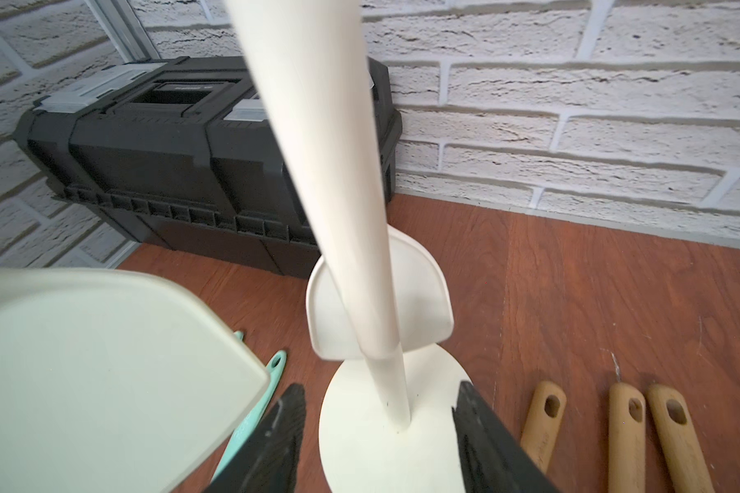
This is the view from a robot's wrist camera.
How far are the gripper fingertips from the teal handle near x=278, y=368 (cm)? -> Roughly 21.0 centimetres.
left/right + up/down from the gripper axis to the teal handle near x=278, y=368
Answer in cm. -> Left: 10.1 centimetres, down: 13.5 centimetres.
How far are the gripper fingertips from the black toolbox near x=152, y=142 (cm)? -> Roughly 29.1 centimetres.
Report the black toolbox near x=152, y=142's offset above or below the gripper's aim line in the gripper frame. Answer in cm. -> Up: 5.1 centimetres.
